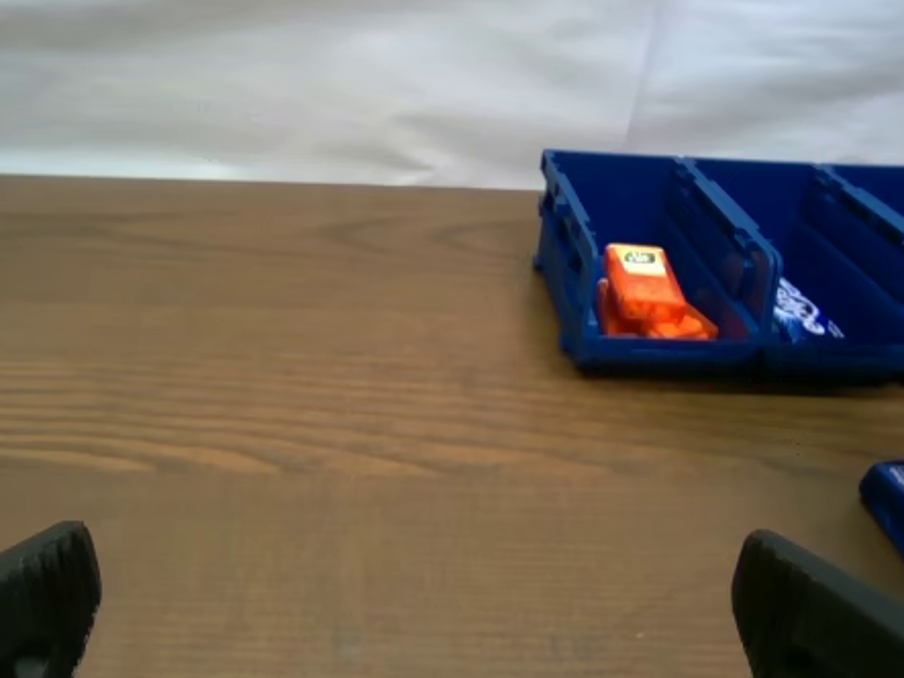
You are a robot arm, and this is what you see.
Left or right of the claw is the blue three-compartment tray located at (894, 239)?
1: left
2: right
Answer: 2: right
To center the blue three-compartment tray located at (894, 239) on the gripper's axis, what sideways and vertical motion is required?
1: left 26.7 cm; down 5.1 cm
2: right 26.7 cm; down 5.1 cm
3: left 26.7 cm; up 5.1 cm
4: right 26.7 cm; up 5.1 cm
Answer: 2: right 26.7 cm; down 5.1 cm
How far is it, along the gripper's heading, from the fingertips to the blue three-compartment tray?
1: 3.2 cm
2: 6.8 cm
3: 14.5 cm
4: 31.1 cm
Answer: 4: 31.1 cm
